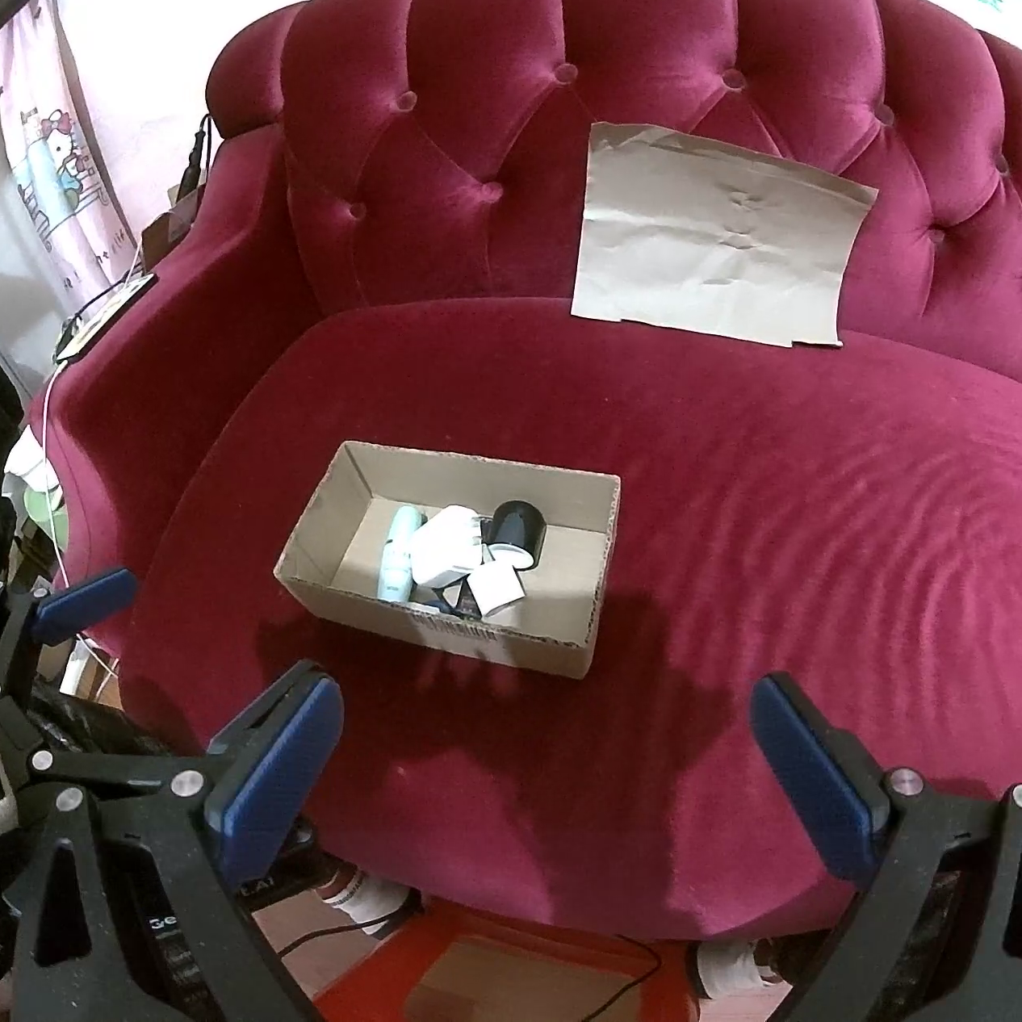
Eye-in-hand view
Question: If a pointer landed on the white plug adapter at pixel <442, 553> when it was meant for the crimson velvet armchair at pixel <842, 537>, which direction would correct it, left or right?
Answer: right

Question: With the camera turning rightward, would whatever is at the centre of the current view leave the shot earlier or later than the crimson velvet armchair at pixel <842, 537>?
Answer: earlier

